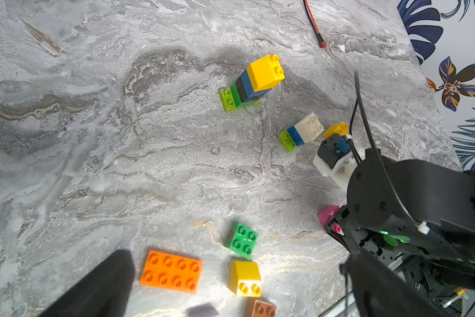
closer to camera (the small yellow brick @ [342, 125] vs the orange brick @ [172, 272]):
the orange brick
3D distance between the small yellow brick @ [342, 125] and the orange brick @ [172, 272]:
34 cm
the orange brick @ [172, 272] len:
6 cm
